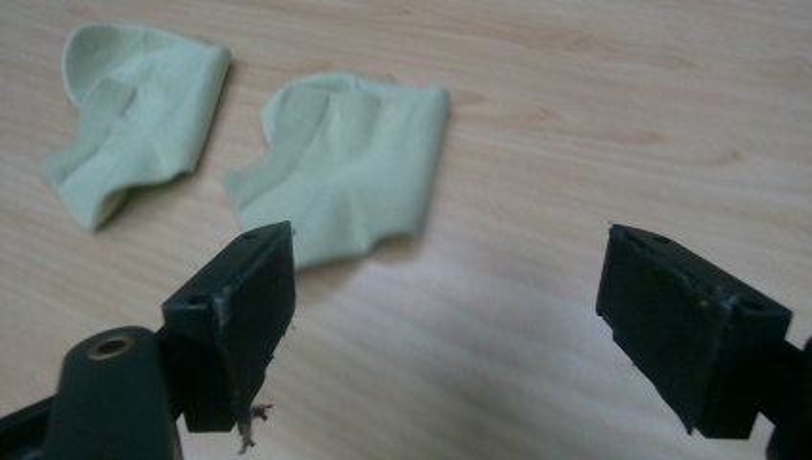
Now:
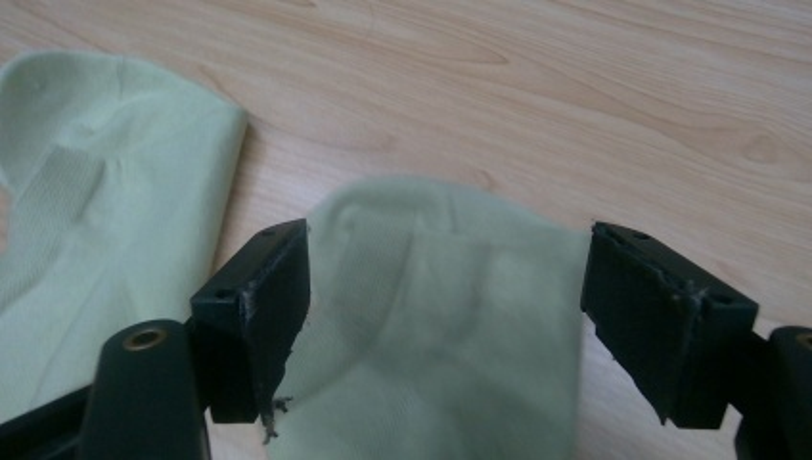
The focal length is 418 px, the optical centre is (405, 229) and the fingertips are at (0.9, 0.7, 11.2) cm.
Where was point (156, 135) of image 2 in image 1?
[169, 71]
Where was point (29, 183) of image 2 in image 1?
[89, 95]
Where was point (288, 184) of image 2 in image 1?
[257, 94]
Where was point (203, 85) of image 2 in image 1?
[199, 42]
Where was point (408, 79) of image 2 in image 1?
[341, 29]
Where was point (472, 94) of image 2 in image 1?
[384, 33]
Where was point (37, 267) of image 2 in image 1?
[97, 141]
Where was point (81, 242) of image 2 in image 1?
[123, 126]
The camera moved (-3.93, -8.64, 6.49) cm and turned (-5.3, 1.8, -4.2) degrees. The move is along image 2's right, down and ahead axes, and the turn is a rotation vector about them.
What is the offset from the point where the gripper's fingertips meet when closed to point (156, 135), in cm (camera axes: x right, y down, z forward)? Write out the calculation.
Match in image 1: (169, 71)
Lens distortion: small
Corrected for the turn = (169, 71) rotated by (5.3, -1.8, 4.2) degrees = (155, 3)
Disparity in y = 3 - 135 = -132 px
Pixels from centre = 3 - 229 = -226 px
Depth = (focal length * move down - pixels from centre * move ahead) / disparity = (418 * (-8.64) - (-226) * 6.49) / (-132) = (-3611.52 - (-1466.74)) / (-132) = -2144.78 / (-132) = 16.2 cm
Right of the camera ≈ -9.8 cm
Down from the camera ≈ -3.7 cm
Offset = (right, down, depth) - fingertips = (-9.8, -3.7, 16.2) - (0.9, 0.7, 11.2) = (-10.7, -4.4, 5.0) cm
Between the fingers? no
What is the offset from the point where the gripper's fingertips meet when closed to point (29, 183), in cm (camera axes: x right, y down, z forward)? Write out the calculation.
Match in image 1: (89, 95)
Lens distortion: small
Corrected for the turn = (89, 95) rotated by (5.3, -1.8, 4.2) degrees = (68, 22)
Disparity in y = 22 - 183 = -161 px
Pixels from centre = 22 - 229 = -207 px
Depth = (focal length * move down - pixels from centre * move ahead) / disparity = (418 * (-8.64) - (-207) * 6.49) / (-161) = (-3611.52 - (-1343.43)) / (-161) = -2268.09 / (-161) = 14.1 cm
Right of the camera = (x - centre x) * depth / focal length = (29 - 405) * 14.1 / 418 = -12.7 cm
Down from the camera = (y - centre y) * depth / focal length = (183 - 229) * 14.1 / 418 = -1.6 cm
Offset = (right, down, depth) - fingertips = (-12.7, -1.6, 14.1) - (0.9, 0.7, 11.2) = (-13.6, -2.3, 2.9) cm
Between the fingers? no
